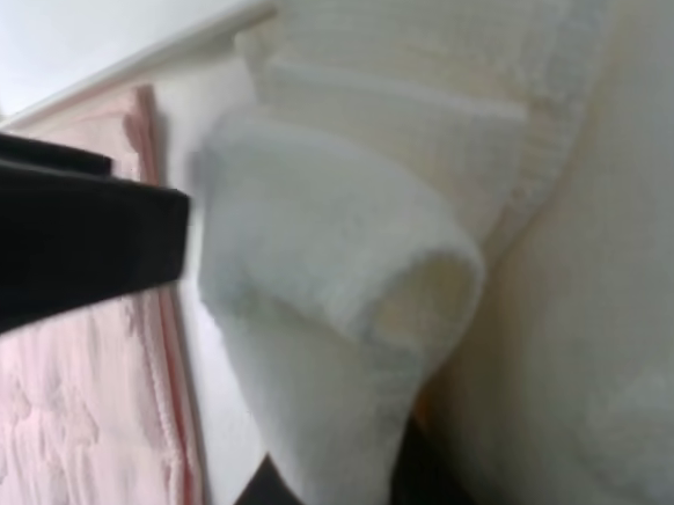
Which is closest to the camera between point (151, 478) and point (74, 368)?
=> Point (151, 478) is nearer.
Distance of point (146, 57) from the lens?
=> Point (146, 57) sits about 8.9 inches away.
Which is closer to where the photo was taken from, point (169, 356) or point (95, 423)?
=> Going with point (169, 356).
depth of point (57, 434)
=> Maybe 12.6 inches.
